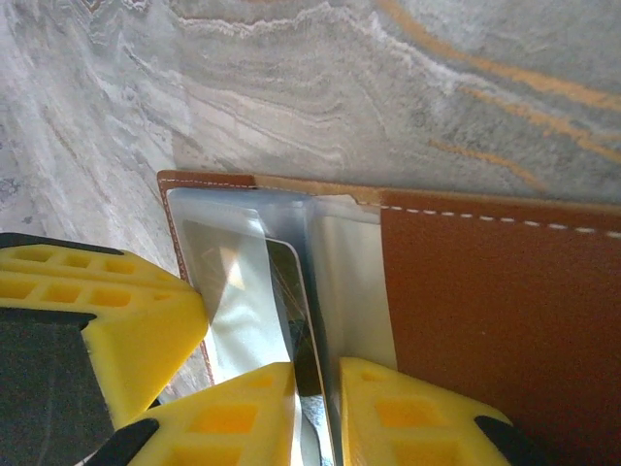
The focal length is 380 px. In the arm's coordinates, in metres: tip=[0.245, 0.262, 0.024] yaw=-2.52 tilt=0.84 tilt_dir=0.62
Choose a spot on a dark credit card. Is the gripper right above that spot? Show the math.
Dark credit card: at (291, 311)
Going straight down, the gripper lands at: (316, 377)
Error right in the picture ≈ -0.008 m
Error up in the picture ≈ 0.017 m
Picture right, in the arm's axes = (cos(yaw), sin(yaw)) = (cos(-2.52), sin(-2.52)) = (-0.813, -0.582)
Picture up, in the arm's axes = (-sin(yaw), cos(yaw)) = (0.582, -0.813)
Move = error right × picture right + error up × picture up = -0.008 × (-0.813, -0.582) + 0.017 × (0.582, -0.813) = (0.016, -0.009) m
Goal = tip + move = (0.245, 0.262) + (0.016, -0.009) = (0.261, 0.253) m
Length of the move = √(0.016² + (-0.009)²) = 0.018 m
Lined up (within 0.02 m)? 0.018 < 0.02, so yes
